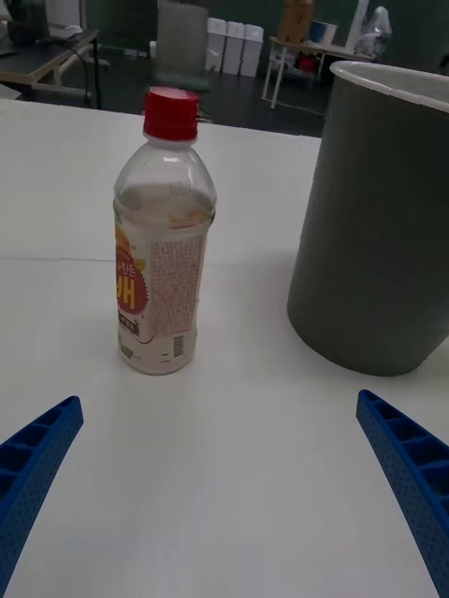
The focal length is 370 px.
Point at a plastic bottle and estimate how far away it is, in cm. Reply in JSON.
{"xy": [160, 237], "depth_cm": 23.0}
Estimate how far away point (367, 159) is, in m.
0.246
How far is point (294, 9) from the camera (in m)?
3.711
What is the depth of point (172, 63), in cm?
302.8
